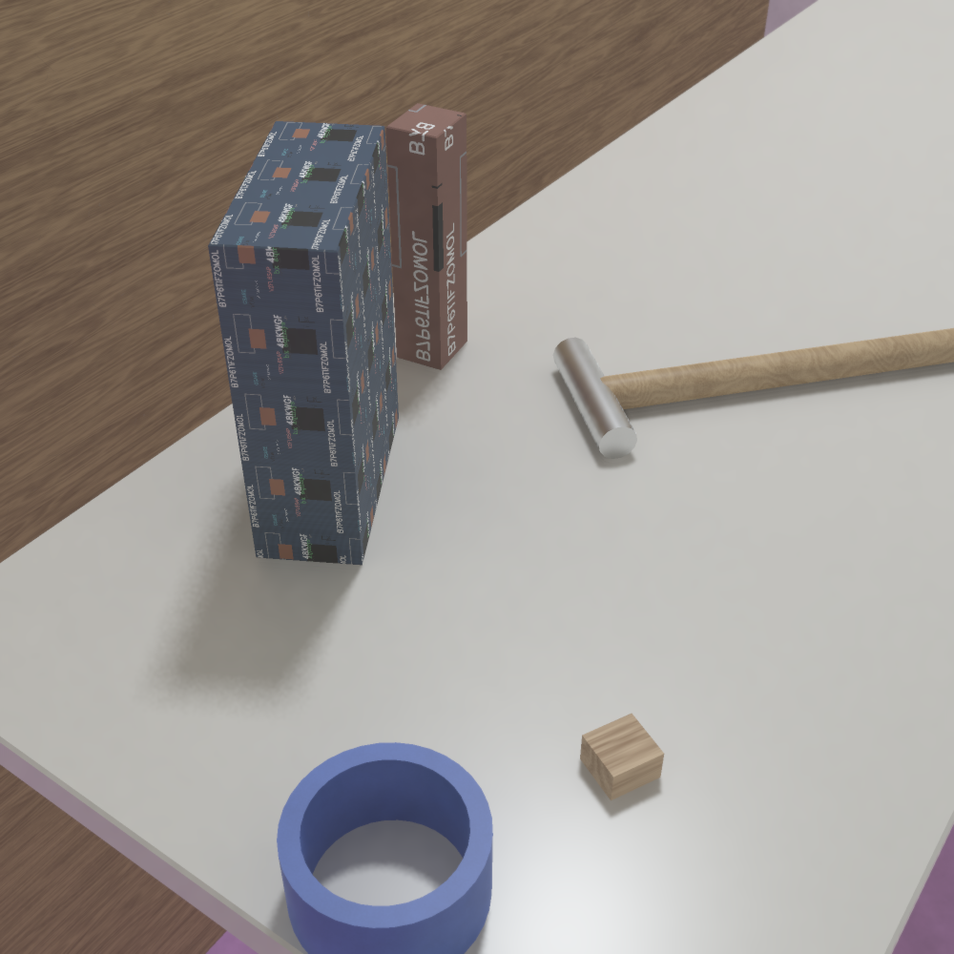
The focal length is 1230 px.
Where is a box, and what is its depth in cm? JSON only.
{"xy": [310, 337], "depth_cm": 64.6}
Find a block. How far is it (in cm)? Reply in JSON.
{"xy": [621, 756], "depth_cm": 61.7}
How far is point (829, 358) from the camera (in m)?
0.88
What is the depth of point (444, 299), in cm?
87.7
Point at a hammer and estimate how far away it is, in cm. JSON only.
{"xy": [728, 377], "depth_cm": 86.9}
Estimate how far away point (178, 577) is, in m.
0.74
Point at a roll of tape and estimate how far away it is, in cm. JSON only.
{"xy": [376, 798], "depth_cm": 59.7}
